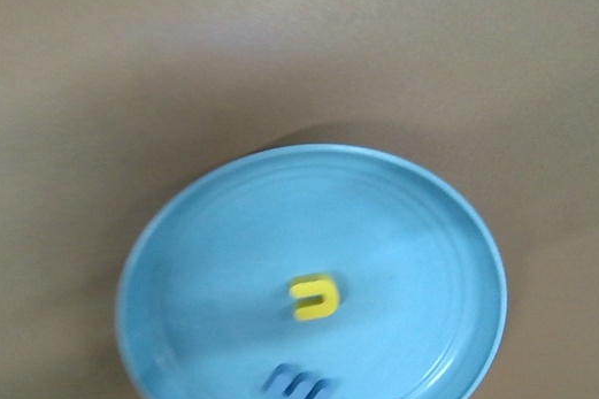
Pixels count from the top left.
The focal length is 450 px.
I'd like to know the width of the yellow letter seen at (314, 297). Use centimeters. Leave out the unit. 2.4
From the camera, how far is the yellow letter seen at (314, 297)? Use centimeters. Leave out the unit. 24.1
